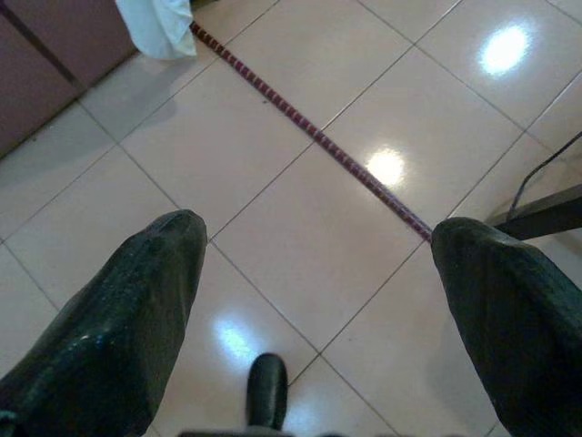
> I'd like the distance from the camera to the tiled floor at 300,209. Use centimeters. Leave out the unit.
73
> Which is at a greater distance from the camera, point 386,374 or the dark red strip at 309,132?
dark red strip at 309,132
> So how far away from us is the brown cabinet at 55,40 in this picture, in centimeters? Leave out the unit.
68
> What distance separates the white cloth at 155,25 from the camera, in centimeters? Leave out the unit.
64
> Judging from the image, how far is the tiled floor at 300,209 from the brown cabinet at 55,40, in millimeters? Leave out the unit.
563
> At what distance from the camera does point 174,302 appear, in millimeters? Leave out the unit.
78
